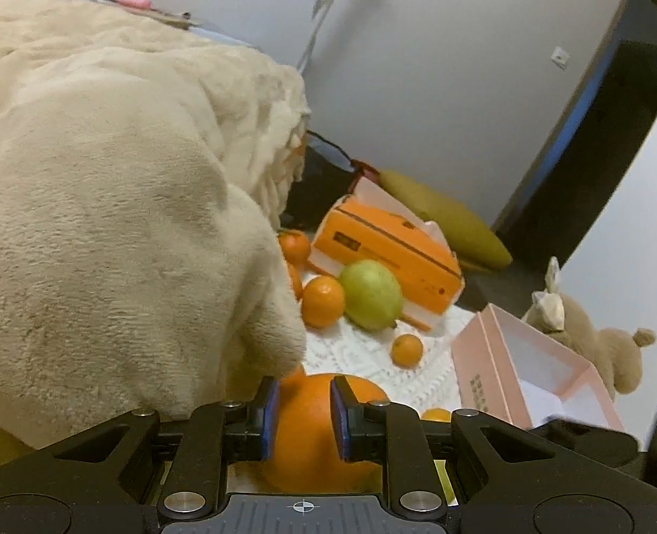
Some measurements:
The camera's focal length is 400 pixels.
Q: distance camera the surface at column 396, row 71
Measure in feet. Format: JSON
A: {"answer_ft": 5}
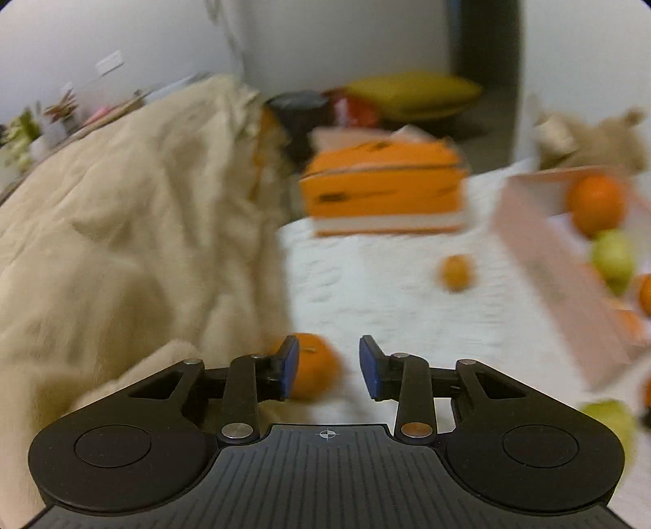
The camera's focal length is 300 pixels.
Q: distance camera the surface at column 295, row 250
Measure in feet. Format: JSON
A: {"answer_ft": 1}
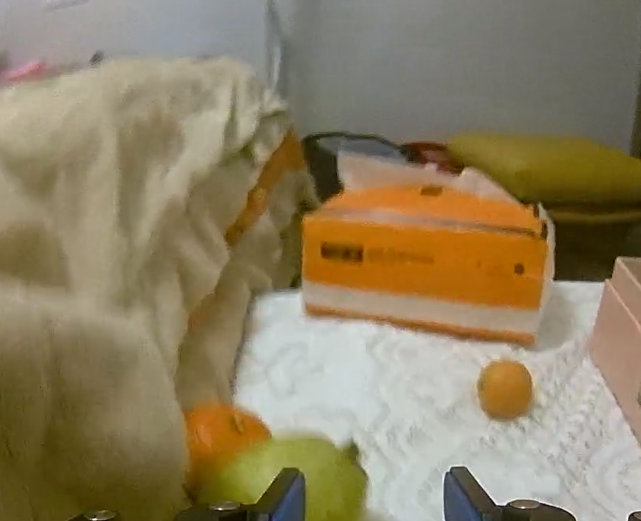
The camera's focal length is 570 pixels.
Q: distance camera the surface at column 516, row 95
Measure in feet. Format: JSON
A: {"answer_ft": 6}
